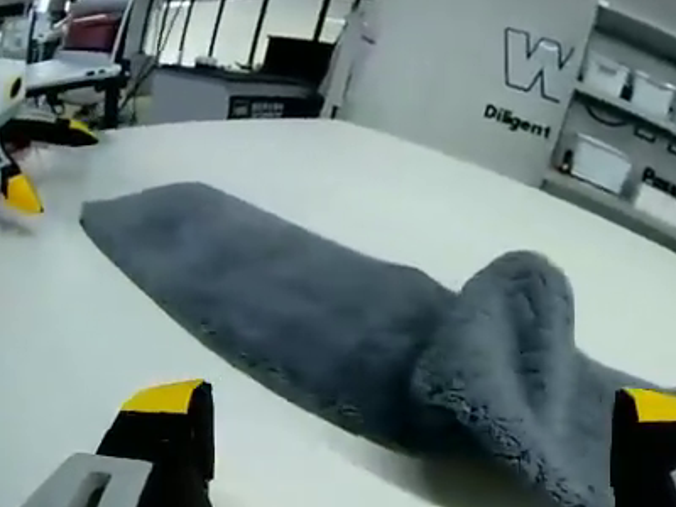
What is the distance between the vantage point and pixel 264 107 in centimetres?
238.6

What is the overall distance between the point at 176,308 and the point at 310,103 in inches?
107.89

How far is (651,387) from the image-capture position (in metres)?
0.21

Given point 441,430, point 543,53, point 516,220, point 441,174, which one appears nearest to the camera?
point 441,430

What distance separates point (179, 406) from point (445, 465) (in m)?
0.14

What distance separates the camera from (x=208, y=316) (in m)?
0.23

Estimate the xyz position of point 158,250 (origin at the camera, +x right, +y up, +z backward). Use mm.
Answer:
(-153, 0, -274)

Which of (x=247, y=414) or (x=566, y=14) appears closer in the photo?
(x=247, y=414)

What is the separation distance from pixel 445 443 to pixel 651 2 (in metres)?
3.06

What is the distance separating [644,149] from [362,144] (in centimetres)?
225.4

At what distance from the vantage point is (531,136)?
86.67 inches

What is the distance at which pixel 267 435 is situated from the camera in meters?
0.17

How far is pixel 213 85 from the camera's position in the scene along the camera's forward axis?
2.13 metres

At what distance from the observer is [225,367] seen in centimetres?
20.0

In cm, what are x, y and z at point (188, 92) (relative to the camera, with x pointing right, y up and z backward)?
(-116.2, 114.9, -230.4)

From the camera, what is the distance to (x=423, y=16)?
88.76 inches

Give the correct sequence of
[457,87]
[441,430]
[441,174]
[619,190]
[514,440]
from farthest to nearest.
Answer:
[457,87] → [619,190] → [441,174] → [441,430] → [514,440]

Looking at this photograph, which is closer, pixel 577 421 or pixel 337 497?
pixel 337 497

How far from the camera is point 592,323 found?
304 millimetres

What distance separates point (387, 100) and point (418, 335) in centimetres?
271.2

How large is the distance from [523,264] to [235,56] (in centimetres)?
508.2

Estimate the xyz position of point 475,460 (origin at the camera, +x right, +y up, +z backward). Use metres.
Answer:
(0.070, -0.117, -0.164)

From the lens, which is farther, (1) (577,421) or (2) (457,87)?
(2) (457,87)
